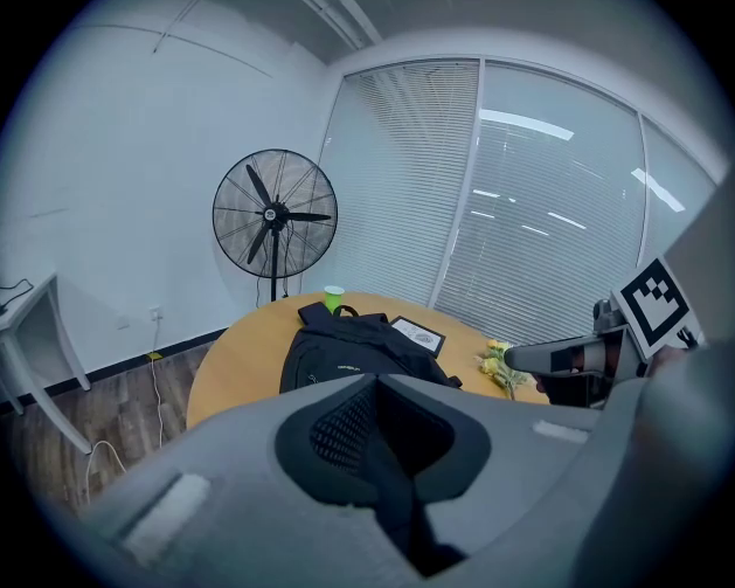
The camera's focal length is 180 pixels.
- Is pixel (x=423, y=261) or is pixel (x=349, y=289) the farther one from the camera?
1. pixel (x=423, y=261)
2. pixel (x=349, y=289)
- 2
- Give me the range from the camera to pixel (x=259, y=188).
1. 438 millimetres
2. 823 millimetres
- 2
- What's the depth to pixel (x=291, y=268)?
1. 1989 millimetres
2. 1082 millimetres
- 2
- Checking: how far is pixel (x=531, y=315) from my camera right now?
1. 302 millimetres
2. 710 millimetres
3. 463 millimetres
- 2
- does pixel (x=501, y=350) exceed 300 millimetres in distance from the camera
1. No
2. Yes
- 2
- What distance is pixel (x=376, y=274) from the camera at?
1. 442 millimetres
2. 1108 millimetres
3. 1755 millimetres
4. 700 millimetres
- 2
